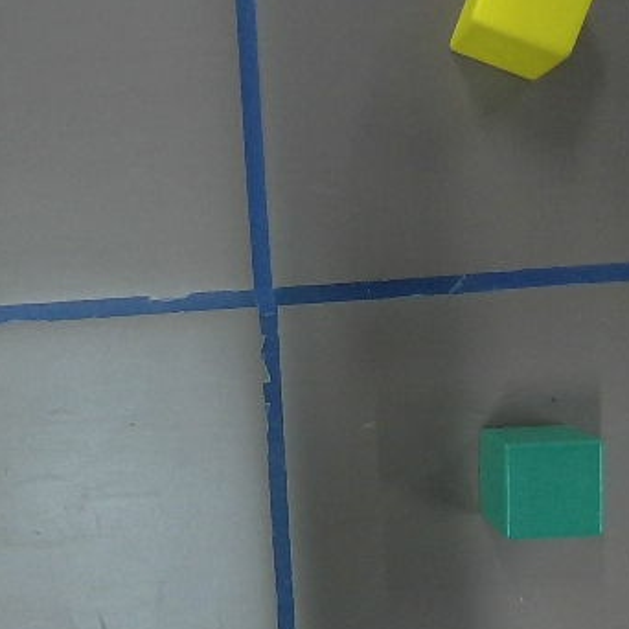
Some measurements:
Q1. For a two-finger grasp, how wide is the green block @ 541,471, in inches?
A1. about 2.4 inches

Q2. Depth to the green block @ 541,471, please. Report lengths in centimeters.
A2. about 42.6 centimeters

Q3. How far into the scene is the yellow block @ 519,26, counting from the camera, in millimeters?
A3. about 391 millimeters

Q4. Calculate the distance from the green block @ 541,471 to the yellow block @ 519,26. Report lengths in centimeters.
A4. about 21.1 centimeters

